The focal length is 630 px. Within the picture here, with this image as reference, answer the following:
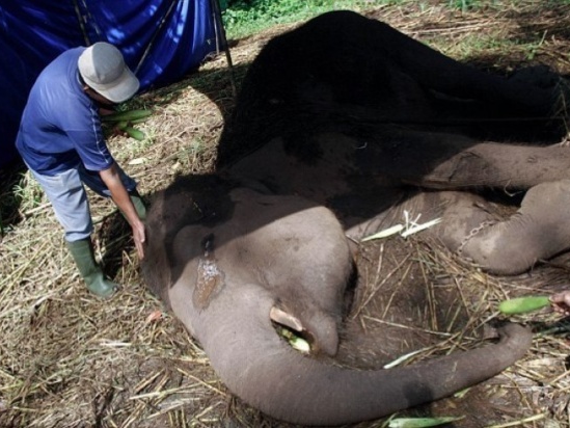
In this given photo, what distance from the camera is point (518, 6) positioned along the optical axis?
23.0ft

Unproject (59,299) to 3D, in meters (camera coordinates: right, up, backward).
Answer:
(-1.74, -0.66, -4.84)

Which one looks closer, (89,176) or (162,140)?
(89,176)

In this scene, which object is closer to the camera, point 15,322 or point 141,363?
point 141,363

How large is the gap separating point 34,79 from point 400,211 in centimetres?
579

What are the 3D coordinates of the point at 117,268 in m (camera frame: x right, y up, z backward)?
(-1.35, -0.44, -5.06)

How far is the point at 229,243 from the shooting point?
3487 mm

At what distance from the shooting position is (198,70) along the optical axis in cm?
1042

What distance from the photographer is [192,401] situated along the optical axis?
3.39m

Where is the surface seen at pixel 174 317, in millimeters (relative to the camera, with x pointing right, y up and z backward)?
(-664, -623, -3782)

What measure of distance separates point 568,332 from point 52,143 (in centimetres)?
352

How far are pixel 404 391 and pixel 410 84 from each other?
2.89 metres

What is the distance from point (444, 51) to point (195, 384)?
14.5ft

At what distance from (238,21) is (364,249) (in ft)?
38.3

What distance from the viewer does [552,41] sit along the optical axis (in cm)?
594

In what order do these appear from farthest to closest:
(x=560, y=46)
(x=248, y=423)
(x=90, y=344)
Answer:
1. (x=560, y=46)
2. (x=90, y=344)
3. (x=248, y=423)

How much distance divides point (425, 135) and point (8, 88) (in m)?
5.58

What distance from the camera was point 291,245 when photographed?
3441 millimetres

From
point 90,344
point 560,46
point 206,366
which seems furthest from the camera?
point 560,46

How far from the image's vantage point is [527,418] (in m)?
2.85

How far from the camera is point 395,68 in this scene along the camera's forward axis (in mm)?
4945

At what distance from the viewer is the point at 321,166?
4271mm

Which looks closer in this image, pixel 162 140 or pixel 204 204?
pixel 204 204
